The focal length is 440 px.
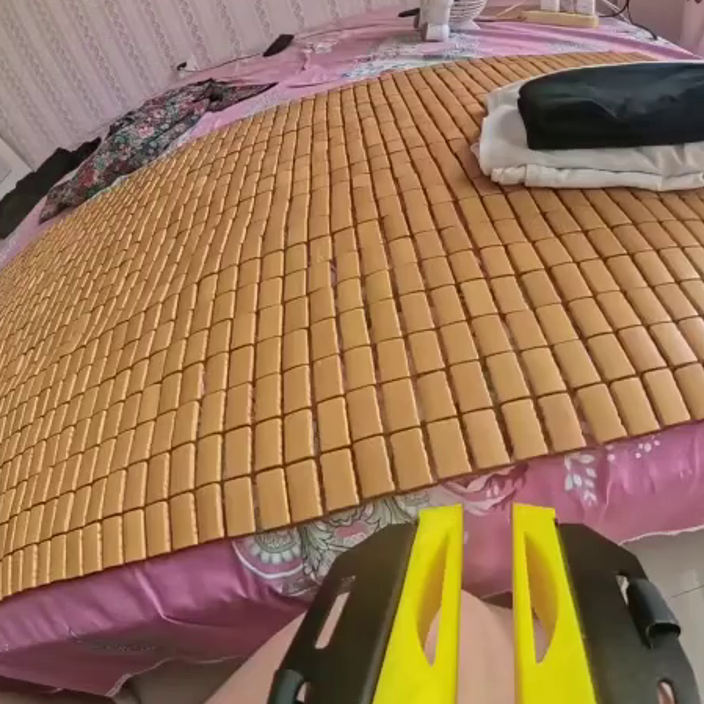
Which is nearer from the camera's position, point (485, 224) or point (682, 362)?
point (682, 362)

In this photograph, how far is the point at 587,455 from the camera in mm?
239

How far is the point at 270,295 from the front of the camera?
421mm

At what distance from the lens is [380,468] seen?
0.887 feet

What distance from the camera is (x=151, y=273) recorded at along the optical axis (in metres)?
0.565

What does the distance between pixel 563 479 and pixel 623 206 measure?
28.5cm

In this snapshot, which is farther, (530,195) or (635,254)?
(530,195)

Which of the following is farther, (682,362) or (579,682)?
(682,362)

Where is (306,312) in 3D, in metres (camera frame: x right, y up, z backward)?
(-0.039, 0.034, -0.389)

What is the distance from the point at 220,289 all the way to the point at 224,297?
0.019 m

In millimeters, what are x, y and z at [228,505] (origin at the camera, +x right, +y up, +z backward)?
(-90, -100, -294)

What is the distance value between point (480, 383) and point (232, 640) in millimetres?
302

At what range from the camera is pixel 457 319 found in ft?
1.077

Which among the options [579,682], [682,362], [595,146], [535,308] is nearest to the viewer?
[579,682]

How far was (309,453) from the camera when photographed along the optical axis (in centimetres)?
29.5

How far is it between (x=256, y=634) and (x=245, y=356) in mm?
233

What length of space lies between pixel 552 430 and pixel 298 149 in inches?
22.73

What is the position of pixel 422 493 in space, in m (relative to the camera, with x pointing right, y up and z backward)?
(0.041, -0.085, -0.255)

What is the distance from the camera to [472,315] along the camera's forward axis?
0.326 meters

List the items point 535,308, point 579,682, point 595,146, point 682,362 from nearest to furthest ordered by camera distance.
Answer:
point 579,682 < point 682,362 < point 535,308 < point 595,146

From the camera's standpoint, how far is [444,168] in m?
0.487

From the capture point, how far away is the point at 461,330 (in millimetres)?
320

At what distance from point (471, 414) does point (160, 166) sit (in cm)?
87.7
